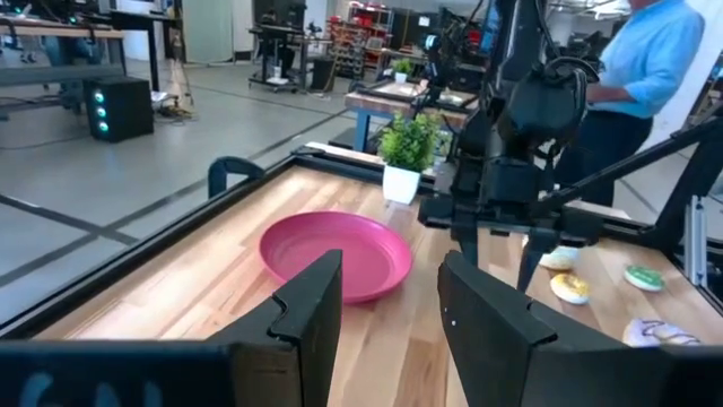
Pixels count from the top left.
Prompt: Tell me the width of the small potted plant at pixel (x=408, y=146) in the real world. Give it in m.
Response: 0.099

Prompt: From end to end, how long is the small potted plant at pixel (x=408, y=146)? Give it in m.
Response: 0.154

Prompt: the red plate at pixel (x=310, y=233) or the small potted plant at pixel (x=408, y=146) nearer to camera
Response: red plate

